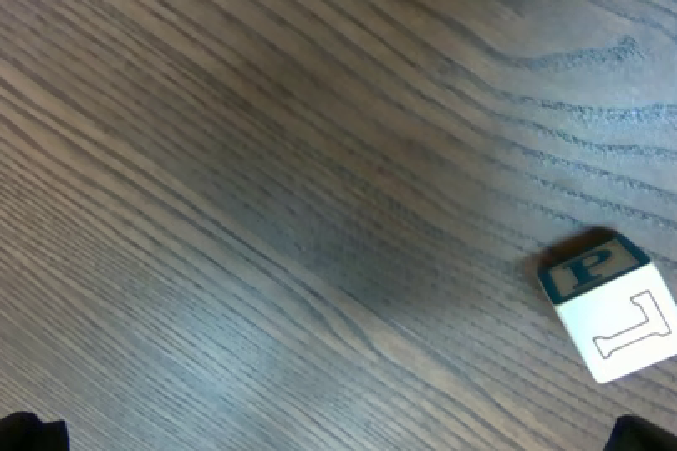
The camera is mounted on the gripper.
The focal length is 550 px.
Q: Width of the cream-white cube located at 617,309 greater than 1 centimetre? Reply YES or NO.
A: YES
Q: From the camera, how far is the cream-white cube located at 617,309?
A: About 15.7 centimetres
